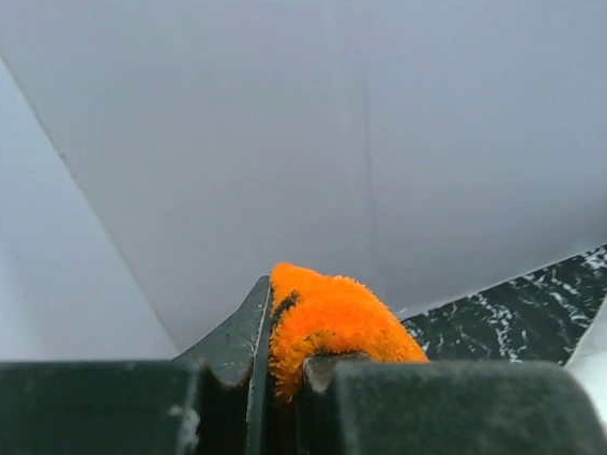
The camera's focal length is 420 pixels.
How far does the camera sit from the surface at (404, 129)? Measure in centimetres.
The depth is 65.5 cm.

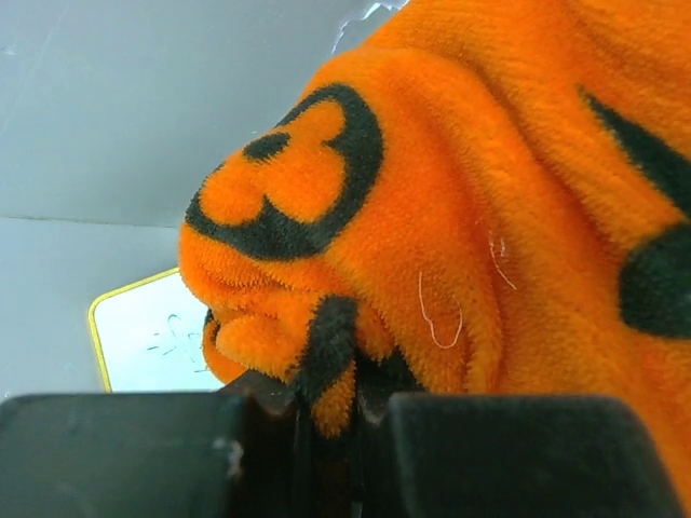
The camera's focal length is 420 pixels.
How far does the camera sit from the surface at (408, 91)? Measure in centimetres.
The depth is 10.5 cm.

